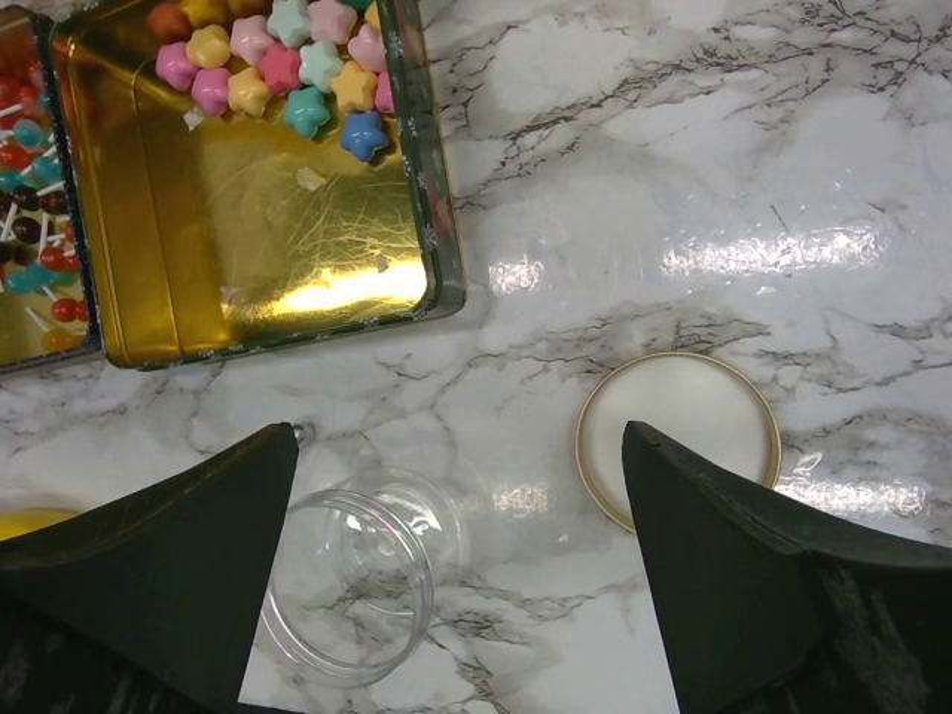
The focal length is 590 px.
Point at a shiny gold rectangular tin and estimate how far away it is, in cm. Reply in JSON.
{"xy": [284, 223], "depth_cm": 30.4}
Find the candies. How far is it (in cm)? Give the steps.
Location: (284, 67)
Edges: (272, 45), (289, 91)
Size in the image = √((289 - 272)² + (91 - 45)²) = 49 px
Real size ≈ 2.3 cm
Distance = focal length × real size / size in the image = 590 × 2.3 / 49 = 27.7 cm
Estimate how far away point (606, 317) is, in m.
0.27
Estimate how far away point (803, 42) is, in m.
0.24
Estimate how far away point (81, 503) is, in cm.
35.7
